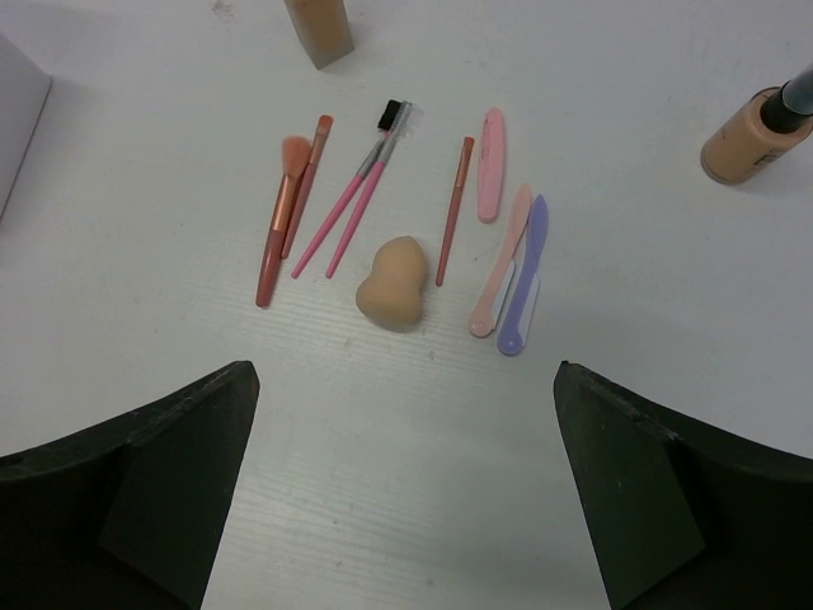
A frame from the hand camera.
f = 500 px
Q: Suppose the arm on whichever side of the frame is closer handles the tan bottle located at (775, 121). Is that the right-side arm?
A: yes
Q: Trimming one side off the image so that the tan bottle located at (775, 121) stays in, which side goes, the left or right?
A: left
